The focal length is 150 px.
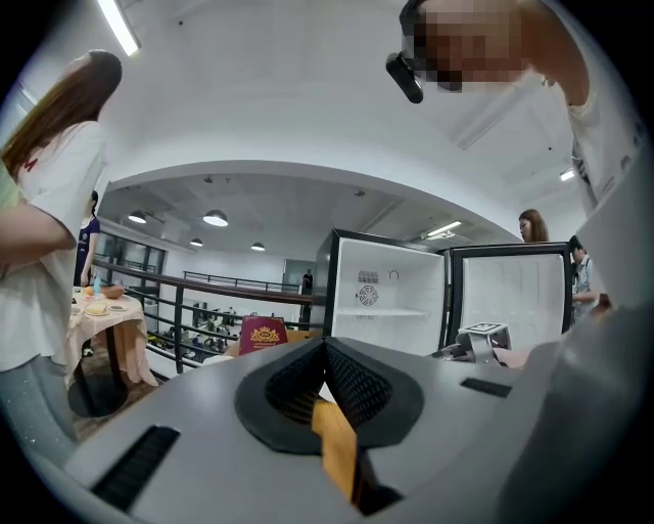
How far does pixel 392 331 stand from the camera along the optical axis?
606mm

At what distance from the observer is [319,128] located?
1.344 metres

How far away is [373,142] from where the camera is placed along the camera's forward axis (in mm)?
1419

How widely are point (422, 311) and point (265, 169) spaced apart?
64.40 inches

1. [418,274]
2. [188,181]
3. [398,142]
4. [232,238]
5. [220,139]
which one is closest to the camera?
[418,274]

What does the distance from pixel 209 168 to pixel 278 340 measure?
5.791 feet

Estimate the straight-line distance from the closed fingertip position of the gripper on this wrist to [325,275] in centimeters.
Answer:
30.0

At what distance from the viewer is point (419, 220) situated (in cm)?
372.5

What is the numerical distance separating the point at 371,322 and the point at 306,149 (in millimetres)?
1531

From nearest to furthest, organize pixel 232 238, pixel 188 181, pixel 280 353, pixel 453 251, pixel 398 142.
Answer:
pixel 280 353 < pixel 453 251 < pixel 398 142 < pixel 188 181 < pixel 232 238

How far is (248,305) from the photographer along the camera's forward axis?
557.7 centimetres

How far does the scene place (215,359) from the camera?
1.115 ft

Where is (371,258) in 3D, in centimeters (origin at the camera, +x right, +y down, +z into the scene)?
(17.4, -1.8, 54.6)

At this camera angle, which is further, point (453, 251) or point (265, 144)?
point (265, 144)

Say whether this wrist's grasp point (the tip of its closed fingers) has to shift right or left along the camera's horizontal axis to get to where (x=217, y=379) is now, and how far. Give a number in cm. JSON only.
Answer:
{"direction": "left", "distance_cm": 5.5}

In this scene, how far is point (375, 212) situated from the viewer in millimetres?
3673

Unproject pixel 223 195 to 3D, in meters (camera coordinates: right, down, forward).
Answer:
(-2.422, -1.633, 3.182)

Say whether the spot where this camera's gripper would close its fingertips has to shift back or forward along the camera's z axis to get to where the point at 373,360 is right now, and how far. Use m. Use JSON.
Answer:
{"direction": "back", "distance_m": 0.039}

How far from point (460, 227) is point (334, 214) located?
3455 mm

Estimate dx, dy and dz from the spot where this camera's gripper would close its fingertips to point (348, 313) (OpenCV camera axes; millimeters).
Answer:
(62, 86, 303)

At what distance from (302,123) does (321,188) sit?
1666 mm

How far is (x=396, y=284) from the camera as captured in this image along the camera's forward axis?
0.629 m

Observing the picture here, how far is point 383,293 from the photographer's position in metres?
0.613

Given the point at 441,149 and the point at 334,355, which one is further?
the point at 441,149

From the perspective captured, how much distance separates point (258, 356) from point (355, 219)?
14.096 feet

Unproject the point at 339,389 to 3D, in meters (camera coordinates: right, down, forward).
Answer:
(0.011, 0.082, 0.084)

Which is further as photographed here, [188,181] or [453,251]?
[188,181]
